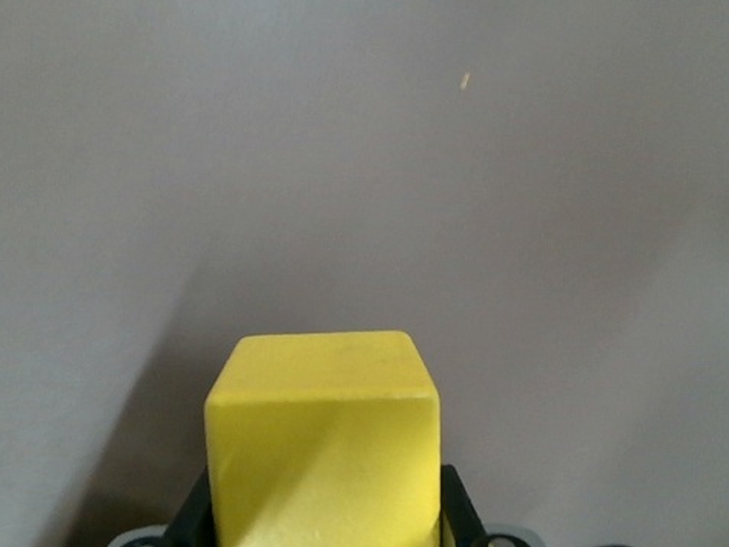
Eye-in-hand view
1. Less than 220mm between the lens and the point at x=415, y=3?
no
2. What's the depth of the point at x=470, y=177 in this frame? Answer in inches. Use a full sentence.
The point at x=470, y=177 lies at roughly 16.7in from the camera.
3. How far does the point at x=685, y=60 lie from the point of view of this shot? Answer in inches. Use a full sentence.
From the lens, the point at x=685, y=60 is about 17.0in away.
